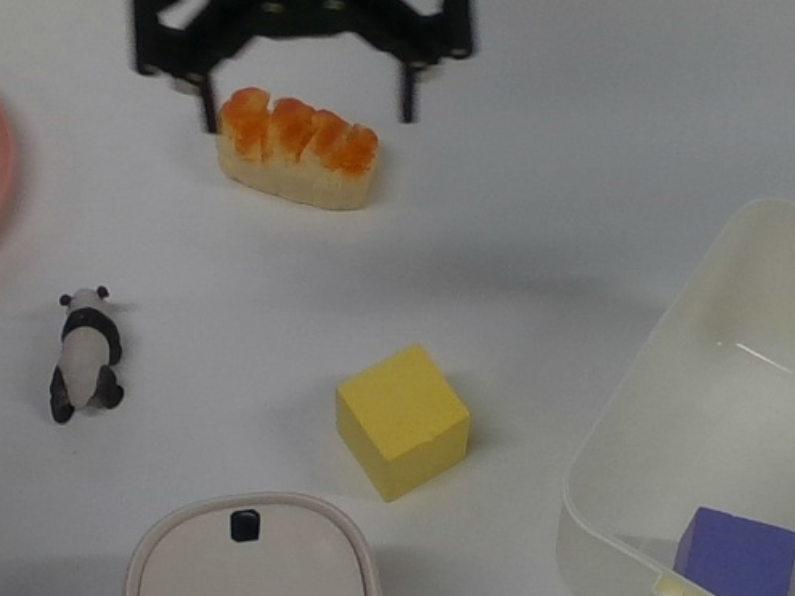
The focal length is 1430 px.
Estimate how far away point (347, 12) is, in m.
0.599
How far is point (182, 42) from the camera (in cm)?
63.5
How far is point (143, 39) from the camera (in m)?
0.615
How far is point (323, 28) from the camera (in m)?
0.619
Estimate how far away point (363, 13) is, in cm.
60.6
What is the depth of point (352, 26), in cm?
61.0
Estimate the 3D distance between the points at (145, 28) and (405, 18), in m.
0.117
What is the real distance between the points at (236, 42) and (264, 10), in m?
0.025
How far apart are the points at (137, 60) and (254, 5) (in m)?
0.066
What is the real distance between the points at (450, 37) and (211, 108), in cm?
11.8
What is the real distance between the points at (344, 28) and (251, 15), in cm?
4.1
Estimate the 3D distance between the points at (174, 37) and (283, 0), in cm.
6.1
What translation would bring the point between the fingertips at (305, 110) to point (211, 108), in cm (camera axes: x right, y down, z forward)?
-4.3, 0.4, -1.9
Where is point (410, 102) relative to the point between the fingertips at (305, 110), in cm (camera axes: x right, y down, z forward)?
5.0, 0.0, -1.5
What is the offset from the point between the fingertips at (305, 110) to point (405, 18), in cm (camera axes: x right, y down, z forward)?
4.8, -3.2, -3.9
